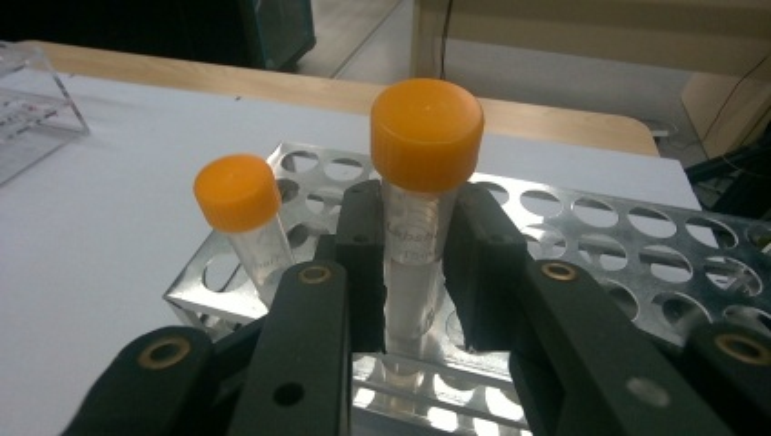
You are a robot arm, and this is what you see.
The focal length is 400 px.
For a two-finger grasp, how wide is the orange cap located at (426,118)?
about 1.8 cm

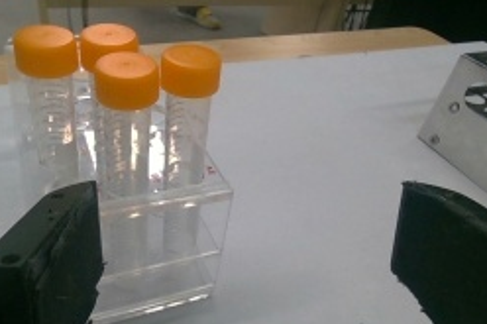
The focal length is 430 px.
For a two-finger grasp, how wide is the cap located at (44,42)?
about 2.0 cm

